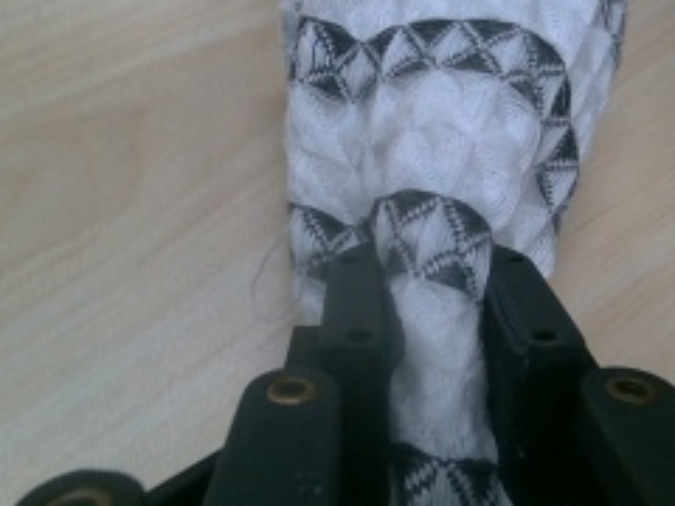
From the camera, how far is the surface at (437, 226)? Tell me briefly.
Depth: 3.4 inches.

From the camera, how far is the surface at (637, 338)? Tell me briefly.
Depth: 5.5 inches.

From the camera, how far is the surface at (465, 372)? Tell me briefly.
Depth: 3.3 inches.

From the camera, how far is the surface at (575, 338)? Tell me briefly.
Depth: 2.9 inches.

